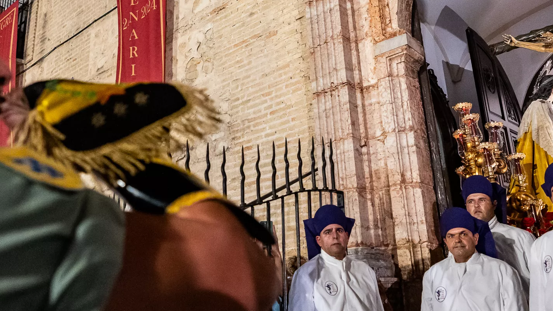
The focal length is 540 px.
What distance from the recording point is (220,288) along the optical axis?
678 millimetres

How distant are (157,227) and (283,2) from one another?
641 cm

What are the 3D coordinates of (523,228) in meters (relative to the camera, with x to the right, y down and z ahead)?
(2.21, 0.66, 5.10)

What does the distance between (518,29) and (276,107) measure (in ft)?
20.5

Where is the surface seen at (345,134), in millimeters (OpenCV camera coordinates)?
(659, -207, 5413)

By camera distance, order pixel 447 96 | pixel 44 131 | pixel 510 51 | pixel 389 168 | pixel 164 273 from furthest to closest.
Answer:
pixel 510 51
pixel 447 96
pixel 389 168
pixel 44 131
pixel 164 273

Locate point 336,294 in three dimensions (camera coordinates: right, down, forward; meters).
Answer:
(0.43, 1.03, 4.06)

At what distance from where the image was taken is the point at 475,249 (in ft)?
13.0

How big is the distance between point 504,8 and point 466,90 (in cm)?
165

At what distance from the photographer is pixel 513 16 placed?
33.4 feet

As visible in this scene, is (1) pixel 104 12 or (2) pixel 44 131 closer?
(2) pixel 44 131

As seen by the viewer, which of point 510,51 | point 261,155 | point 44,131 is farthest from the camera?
point 510,51

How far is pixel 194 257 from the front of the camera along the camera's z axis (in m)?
0.67

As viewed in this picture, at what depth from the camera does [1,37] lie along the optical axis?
39.4 ft

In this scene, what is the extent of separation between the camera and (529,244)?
14.3ft

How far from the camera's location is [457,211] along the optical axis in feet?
13.2

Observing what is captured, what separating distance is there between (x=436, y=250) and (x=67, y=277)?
459 centimetres

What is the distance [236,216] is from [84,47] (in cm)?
1013

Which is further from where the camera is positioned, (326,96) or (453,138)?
(453,138)

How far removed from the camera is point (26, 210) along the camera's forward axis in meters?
0.56

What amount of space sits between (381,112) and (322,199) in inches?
40.6

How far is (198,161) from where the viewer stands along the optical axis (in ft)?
23.9
